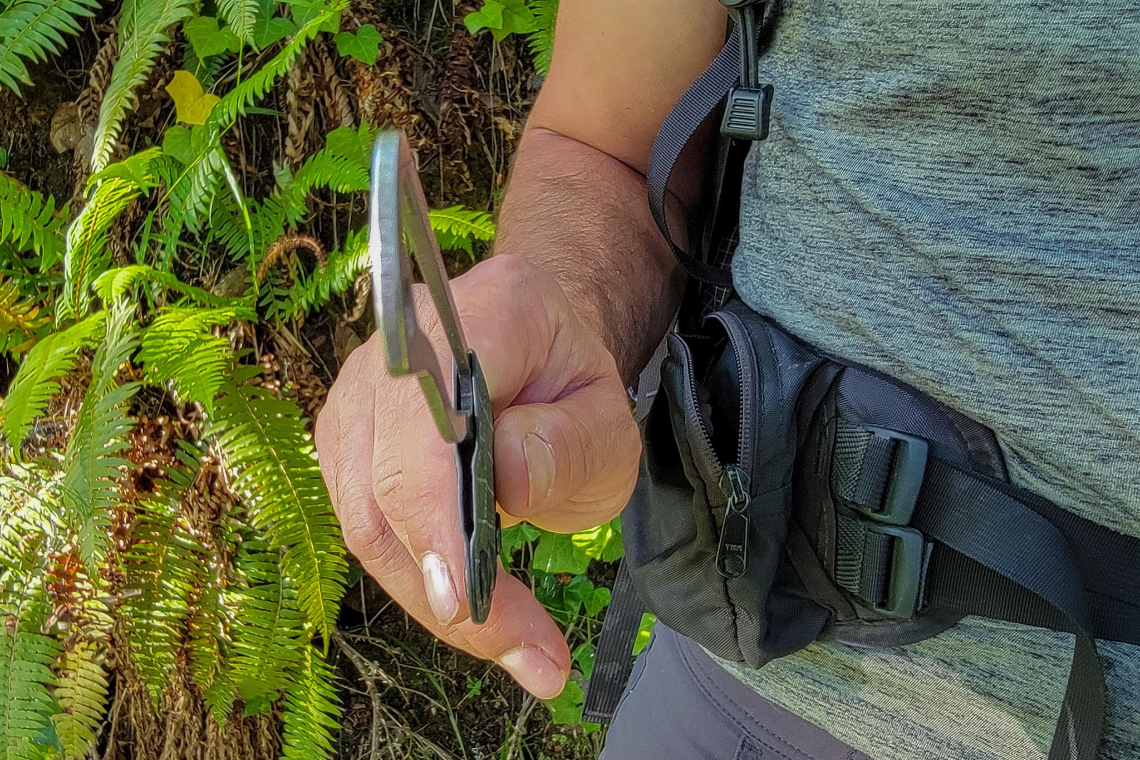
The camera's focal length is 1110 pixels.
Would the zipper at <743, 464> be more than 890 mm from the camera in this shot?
Nope.
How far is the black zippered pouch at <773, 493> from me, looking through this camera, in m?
0.521 m, roughly.
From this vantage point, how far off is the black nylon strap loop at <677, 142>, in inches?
Its depth is about 21.0 in.
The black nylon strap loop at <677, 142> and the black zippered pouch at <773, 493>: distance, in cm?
About 17.4 cm apart.
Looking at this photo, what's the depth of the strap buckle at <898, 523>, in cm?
48.9 cm from the camera.
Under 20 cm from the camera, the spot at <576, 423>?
Nope.
